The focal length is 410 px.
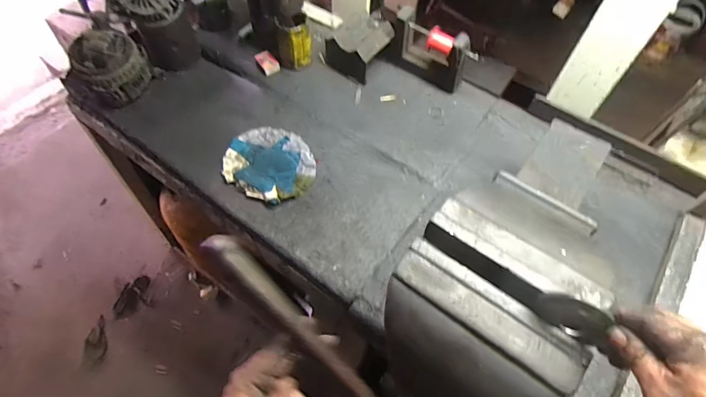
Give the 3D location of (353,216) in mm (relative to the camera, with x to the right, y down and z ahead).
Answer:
(0, 34, 781)

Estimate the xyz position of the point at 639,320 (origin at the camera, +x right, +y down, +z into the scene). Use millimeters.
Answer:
(239, 102, 347)

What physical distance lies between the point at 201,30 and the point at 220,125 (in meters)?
0.257

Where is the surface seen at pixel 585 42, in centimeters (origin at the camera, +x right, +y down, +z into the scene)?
(48.8, -32.7, 86.7)

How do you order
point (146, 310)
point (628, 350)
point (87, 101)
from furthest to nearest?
1. point (146, 310)
2. point (87, 101)
3. point (628, 350)

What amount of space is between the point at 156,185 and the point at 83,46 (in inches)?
19.38

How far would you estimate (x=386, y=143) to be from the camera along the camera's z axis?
2.885 ft

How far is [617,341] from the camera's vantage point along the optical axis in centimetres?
35.7

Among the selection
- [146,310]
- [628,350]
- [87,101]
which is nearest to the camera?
[628,350]

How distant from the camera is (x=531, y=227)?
481 millimetres

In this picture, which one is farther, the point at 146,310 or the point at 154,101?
the point at 146,310

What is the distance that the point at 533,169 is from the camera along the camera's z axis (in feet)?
2.124

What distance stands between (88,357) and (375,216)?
123.1cm

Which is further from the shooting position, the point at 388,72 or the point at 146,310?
the point at 146,310

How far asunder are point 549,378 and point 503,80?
3.239 ft

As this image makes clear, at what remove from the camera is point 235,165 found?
83.6cm

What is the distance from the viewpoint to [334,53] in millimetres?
956

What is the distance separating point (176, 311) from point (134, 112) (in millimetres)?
866

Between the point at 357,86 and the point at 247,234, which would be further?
the point at 357,86

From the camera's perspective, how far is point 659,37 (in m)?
2.278

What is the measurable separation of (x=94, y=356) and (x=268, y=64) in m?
1.161

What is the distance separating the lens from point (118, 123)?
0.908 meters

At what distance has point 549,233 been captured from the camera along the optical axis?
0.483 metres
